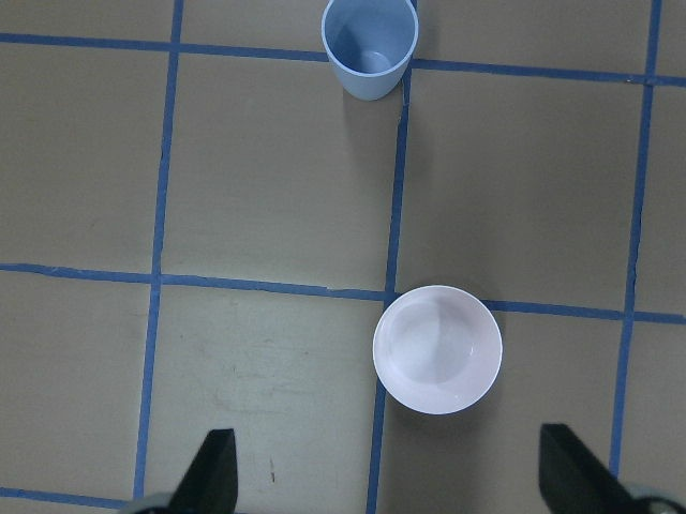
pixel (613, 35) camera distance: 494 mm
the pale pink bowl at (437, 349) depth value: 497 mm
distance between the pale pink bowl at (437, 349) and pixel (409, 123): 229 mm
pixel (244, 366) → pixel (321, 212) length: 175 mm
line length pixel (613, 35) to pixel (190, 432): 586 mm
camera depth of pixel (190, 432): 507 mm
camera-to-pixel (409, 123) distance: 500 mm
